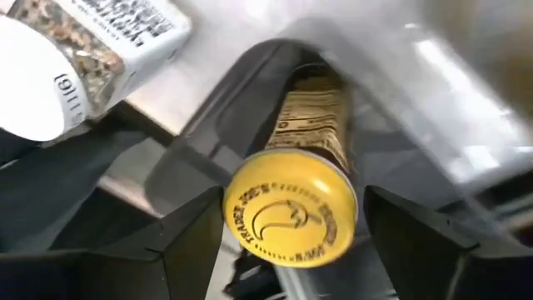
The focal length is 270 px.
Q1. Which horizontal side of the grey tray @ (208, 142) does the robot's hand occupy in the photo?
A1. right

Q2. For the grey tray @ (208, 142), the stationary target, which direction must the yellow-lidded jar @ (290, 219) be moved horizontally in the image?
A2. left

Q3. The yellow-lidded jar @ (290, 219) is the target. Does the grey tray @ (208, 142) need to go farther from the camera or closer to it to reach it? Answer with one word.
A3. closer

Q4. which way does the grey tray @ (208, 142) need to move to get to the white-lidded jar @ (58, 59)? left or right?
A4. left

